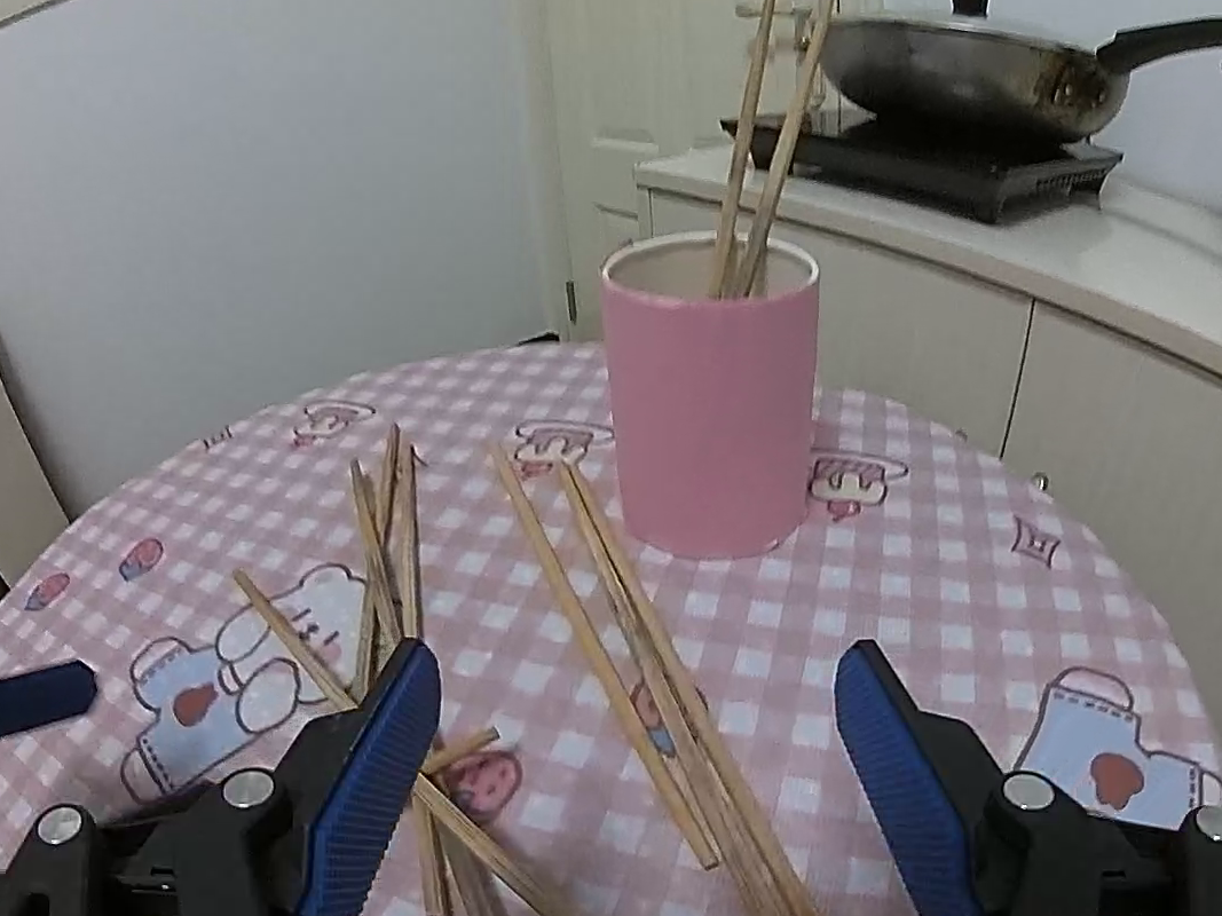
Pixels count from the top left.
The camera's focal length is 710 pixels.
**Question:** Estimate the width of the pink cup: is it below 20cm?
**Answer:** Yes

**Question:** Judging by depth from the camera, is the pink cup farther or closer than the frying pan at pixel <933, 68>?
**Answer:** Closer

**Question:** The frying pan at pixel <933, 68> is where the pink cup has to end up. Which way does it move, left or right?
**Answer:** Right

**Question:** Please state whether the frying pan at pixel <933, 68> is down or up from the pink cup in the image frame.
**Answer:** Up

